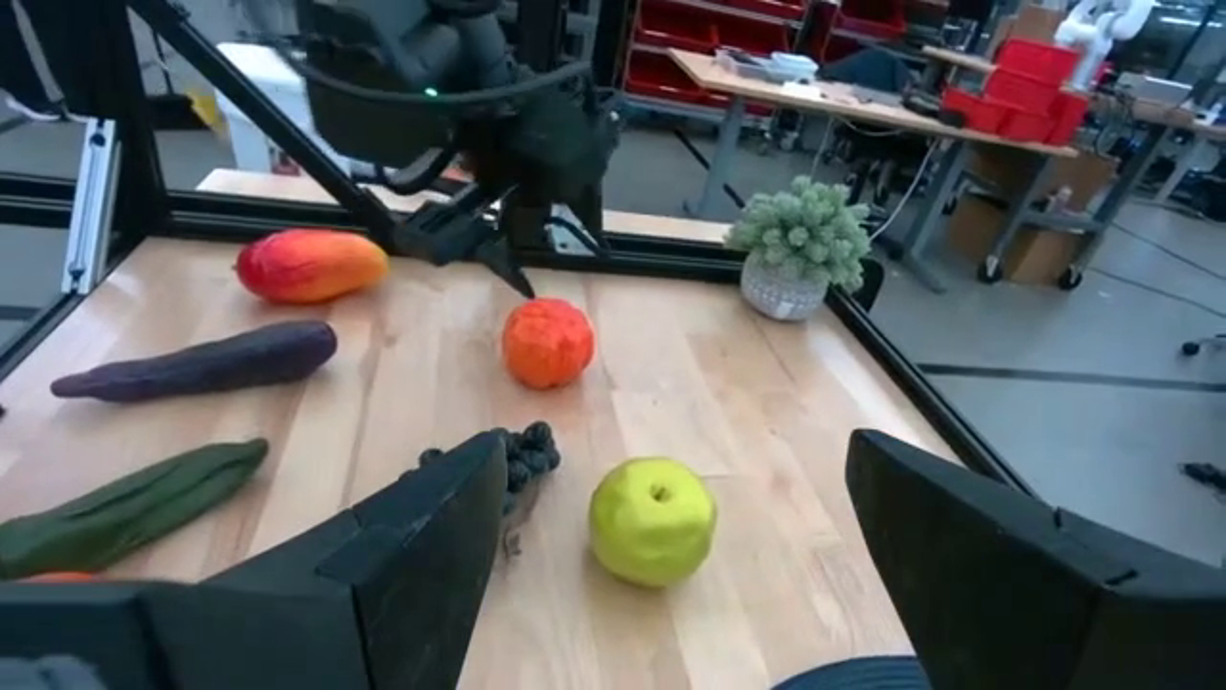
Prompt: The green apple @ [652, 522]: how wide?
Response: 2.8 in

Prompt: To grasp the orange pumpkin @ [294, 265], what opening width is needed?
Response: 2.4 in

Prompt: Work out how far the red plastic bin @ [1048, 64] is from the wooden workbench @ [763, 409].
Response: 108.2 in

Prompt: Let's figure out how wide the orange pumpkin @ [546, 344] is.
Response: 2.8 in

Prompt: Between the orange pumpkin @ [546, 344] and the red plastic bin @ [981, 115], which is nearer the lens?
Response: the orange pumpkin

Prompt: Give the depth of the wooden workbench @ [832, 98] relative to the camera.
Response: 97.3 in

